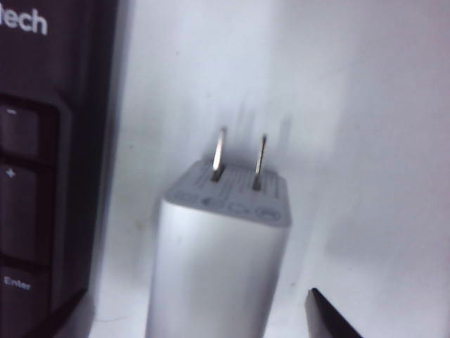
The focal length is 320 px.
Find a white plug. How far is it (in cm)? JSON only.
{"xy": [226, 218], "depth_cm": 7.3}
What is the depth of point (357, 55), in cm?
10.2
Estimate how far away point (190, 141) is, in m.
0.11
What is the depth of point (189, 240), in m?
0.08
